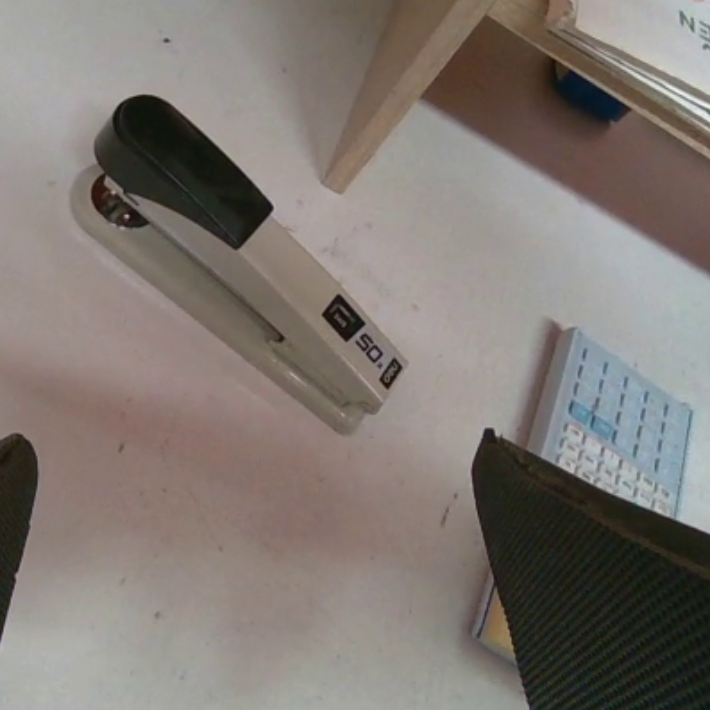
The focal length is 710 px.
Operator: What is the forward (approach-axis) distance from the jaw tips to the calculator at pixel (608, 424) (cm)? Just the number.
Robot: 10.6
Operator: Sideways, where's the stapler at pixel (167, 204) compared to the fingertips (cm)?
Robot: left: 3.1
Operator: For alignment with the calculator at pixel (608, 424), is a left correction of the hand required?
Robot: no
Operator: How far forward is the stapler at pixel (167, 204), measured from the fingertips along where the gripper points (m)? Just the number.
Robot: 0.122
